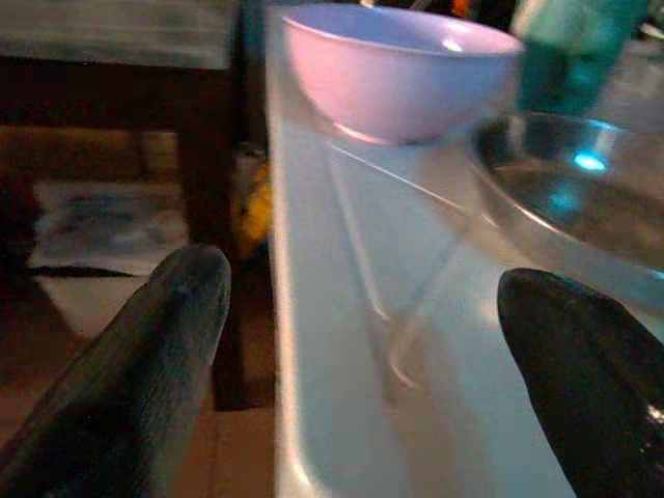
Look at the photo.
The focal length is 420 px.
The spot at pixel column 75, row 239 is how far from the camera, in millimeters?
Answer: 837
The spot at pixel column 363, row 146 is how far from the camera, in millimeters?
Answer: 250
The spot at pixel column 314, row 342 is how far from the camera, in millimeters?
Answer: 134
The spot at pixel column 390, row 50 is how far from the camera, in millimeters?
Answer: 197
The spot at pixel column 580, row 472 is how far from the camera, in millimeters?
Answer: 70
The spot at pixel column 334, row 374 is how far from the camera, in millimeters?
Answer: 125
